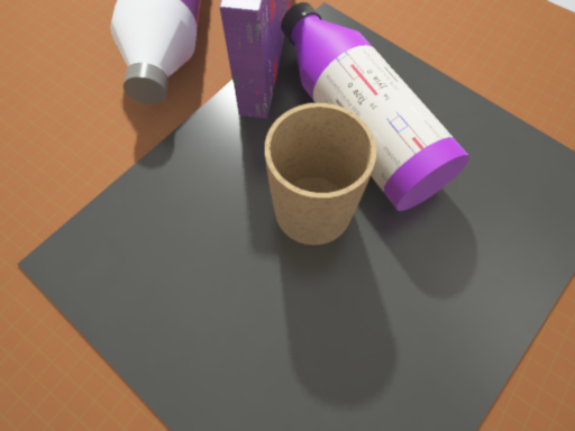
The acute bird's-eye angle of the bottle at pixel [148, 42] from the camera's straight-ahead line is 1°.
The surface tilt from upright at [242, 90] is 0°.
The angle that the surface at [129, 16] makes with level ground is 34°.
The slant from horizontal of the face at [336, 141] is 88°.
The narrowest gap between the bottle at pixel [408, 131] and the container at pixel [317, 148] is 12 mm.
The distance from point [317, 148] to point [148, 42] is 145 mm.
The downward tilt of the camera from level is 66°.
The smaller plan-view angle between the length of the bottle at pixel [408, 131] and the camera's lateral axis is 60°.
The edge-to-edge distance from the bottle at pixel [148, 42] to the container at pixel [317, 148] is 105 mm.
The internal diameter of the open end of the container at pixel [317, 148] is 55 mm.
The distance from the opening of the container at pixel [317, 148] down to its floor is 77 mm.
